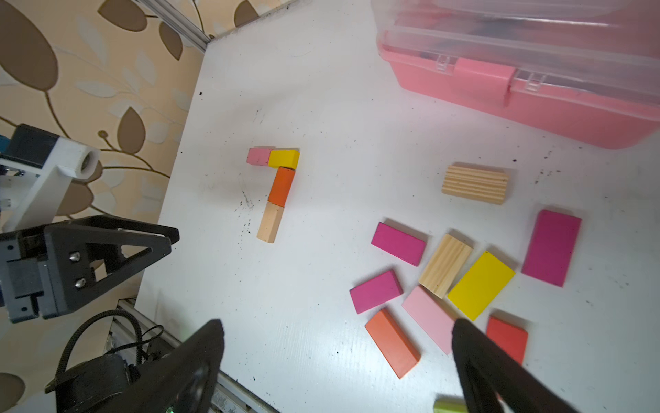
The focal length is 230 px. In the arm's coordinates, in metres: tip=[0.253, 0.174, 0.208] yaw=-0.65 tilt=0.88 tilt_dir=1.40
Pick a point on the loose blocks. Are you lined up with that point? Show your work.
Loose blocks: at (480, 284)
Where the gripper would land if lowered vertically: (418, 300)
Error right in the image ≈ 0.061 m
Error up in the image ≈ 0.017 m
Image right, in the arm's axes = (cos(yaw), sin(yaw)) = (cos(-0.65), sin(-0.65)) = (0.796, -0.605)
Image up, in the arm's axes = (-sin(yaw), cos(yaw)) = (0.605, 0.796)
Move = error right × image right + error up × image up = 0.061 × (0.796, -0.605) + 0.017 × (0.605, 0.796) = (0.059, -0.023) m
New position = tip + move = (0.253, 0.174) + (0.059, -0.023) = (0.312, 0.151) m
Distance to move = √(0.059² + (-0.023)²) = 0.063 m
Lined up (within 0.02 m)? 0.063 ≥ 0.02, so no
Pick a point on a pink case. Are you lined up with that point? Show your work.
Pink case: at (535, 82)
Where the gripper would land if lowered vertically: (418, 300)
Error right in the image ≈ 0.119 m
Error up in the image ≈ 0.164 m
Image right, in the arm's axes = (cos(yaw), sin(yaw)) = (cos(-0.65), sin(-0.65)) = (0.796, -0.605)
Image up, in the arm's axes = (-sin(yaw), cos(yaw)) = (0.605, 0.796)
Move = error right × image right + error up × image up = 0.119 × (0.796, -0.605) + 0.164 × (0.605, 0.796) = (0.194, 0.059) m
New position = tip + move = (0.253, 0.174) + (0.194, 0.059) = (0.447, 0.233) m
Distance to move = √(0.194² + 0.059²) = 0.203 m
Lined up (within 0.02 m)? 0.203 ≥ 0.02, so no
